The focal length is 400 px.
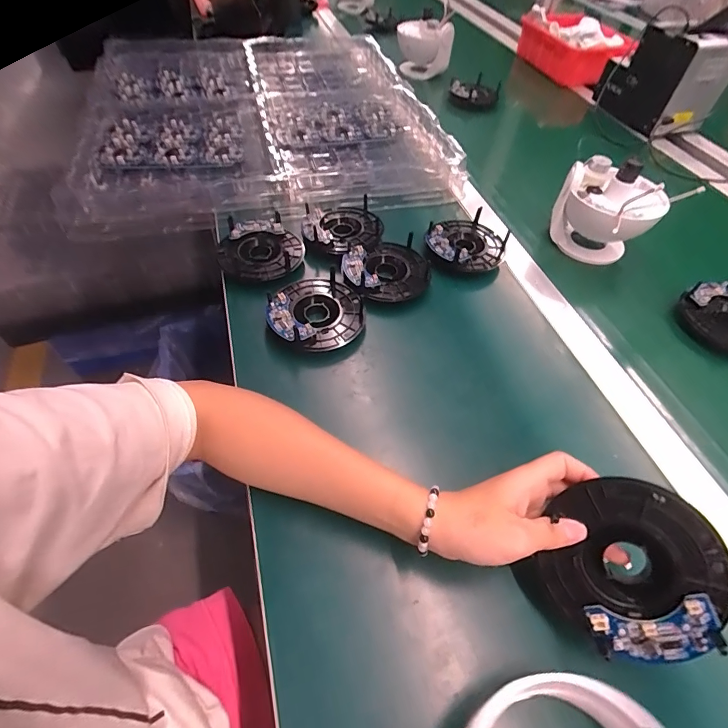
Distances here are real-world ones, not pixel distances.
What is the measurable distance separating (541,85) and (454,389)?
118.3cm

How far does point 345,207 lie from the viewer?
1.819 feet

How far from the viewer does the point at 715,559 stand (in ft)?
0.76

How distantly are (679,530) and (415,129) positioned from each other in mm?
696

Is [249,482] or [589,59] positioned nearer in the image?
[249,482]

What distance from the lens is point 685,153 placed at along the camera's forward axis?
75.2 cm

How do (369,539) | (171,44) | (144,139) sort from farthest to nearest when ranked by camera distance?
(171,44) → (144,139) → (369,539)

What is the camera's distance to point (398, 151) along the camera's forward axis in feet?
2.12

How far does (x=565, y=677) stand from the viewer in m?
0.23

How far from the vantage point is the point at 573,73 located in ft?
3.08

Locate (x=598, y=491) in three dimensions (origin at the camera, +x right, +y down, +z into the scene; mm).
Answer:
(150, 81, 257)

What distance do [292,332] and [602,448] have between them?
0.31 meters

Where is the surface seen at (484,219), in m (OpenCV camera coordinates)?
(0.197, -0.237, 0.659)

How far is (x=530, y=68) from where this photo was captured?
108.0 cm

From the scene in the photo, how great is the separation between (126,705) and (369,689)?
6.95 inches

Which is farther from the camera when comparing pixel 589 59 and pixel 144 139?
pixel 589 59

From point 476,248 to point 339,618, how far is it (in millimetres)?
428

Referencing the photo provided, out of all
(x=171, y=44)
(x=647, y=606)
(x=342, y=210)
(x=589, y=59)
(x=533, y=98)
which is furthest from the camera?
(x=533, y=98)

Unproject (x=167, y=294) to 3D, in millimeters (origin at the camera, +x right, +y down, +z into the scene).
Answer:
(-488, -174, 1002)

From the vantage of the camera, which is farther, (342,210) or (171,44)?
(171,44)

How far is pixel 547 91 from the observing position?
1.15m

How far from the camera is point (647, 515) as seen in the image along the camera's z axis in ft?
0.81

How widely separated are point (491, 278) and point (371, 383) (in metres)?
0.23
